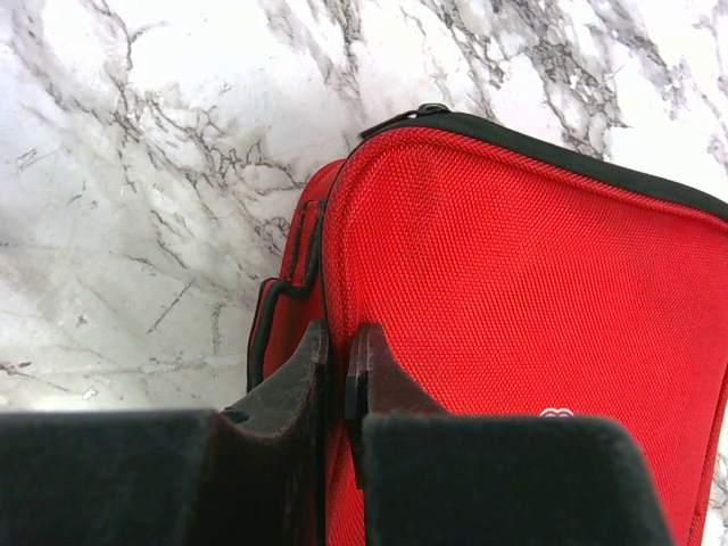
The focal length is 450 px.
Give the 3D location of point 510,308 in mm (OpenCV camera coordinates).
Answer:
(52, 12, 163)

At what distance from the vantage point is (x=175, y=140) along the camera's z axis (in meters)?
0.201

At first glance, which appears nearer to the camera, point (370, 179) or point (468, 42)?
point (370, 179)

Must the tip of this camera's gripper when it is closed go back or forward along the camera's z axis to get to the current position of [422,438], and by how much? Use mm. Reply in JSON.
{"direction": "back", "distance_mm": 116}

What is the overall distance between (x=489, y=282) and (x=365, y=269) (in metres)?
0.047

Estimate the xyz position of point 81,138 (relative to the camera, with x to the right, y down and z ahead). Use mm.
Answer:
(-121, -58, 187)

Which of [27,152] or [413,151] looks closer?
[413,151]

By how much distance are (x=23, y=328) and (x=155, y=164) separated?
0.089 m

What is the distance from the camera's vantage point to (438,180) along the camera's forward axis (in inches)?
5.81

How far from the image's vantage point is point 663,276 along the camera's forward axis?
0.623 ft

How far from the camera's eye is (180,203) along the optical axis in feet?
0.669

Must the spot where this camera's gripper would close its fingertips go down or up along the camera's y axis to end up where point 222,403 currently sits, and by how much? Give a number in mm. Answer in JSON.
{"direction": "down", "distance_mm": 45}

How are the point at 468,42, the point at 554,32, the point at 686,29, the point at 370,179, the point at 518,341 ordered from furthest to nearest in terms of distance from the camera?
the point at 686,29
the point at 554,32
the point at 468,42
the point at 518,341
the point at 370,179

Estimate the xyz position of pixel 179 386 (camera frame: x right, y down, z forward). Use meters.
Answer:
(-0.089, 0.053, 0.212)

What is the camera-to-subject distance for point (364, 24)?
22.6 centimetres

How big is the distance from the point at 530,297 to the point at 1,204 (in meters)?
0.213

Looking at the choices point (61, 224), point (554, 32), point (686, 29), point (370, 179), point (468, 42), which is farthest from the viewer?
point (686, 29)

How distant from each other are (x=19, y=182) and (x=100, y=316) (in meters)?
0.063

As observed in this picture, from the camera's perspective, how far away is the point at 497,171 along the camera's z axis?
15.5 centimetres

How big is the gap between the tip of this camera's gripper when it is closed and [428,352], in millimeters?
29

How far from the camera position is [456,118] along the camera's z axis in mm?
151

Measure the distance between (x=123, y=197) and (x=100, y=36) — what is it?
0.219 feet

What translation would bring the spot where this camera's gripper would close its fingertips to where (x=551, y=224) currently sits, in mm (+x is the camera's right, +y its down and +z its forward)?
(76, -37, 17)

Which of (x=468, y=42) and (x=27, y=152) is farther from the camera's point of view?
(x=468, y=42)

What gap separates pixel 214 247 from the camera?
8.32 inches

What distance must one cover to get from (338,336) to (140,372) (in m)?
0.126

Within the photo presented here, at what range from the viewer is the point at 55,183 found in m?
0.186
